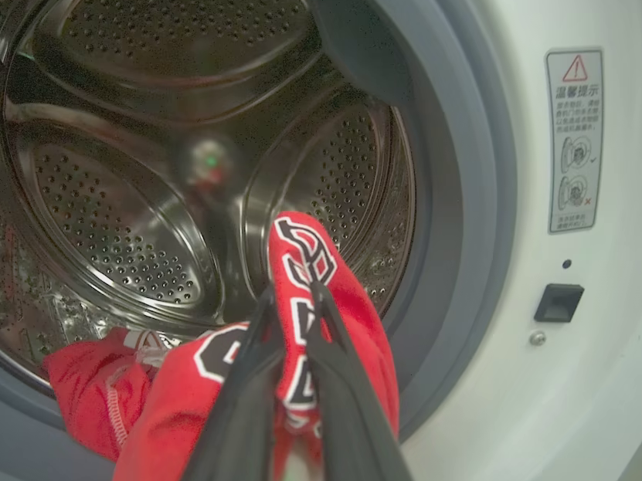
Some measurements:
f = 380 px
Input: How far back from the lens is the spot at pixel column 436, row 479, in cm? No need to be exact. Say it as you would aloud.
Output: Twenty-three centimetres.
Input: Tell me the depth offset from the spot at pixel column 412, row 15 to the spot at pixel column 71, row 462. Answer in cm. No need to be exact. Say it as you would aloud.
Output: Seven centimetres.
Input: What's the depth of the spot at pixel column 541, row 0 in this frame, in cm? No need to be exact. Say it as you would aloud.
Output: Fifteen centimetres.
Input: which is deeper the spot at pixel column 628, row 35 or the spot at pixel column 541, row 247
Output: The spot at pixel column 541, row 247.
Input: Between the spot at pixel column 472, row 291 and the spot at pixel column 541, row 247, how far is it, in cm? No need to be exact. Say it as you would aloud.
Output: Four centimetres.
Input: how far is it the spot at pixel column 412, row 15 to the spot at pixel column 436, row 479
Answer in cm. No need to be exact. Say it as you would aloud.
Output: Twenty-five centimetres.
Input: Compute the depth of the spot at pixel column 472, row 291 in camera coordinates. Answer in cm. No need to be exact. Say it as you would aloud.
Output: Nineteen centimetres.
Input: For the log: distance between the spot at pixel column 628, row 35 and the spot at pixel column 71, row 462, in cm? No need to be exact. Say it as you would aloud.
Output: Thirty-five centimetres.
